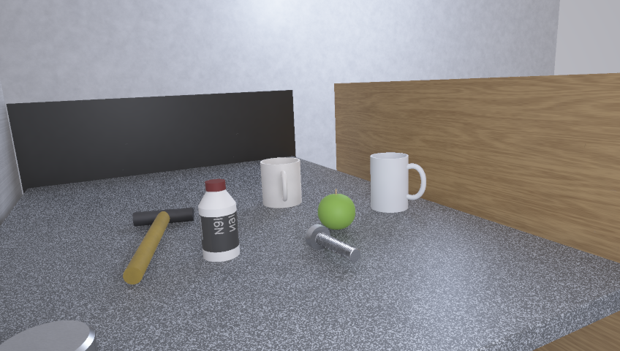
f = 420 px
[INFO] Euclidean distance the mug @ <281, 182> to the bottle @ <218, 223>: 10.9 inches
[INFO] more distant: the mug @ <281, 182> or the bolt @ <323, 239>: The mug
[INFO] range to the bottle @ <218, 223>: 24.3 inches
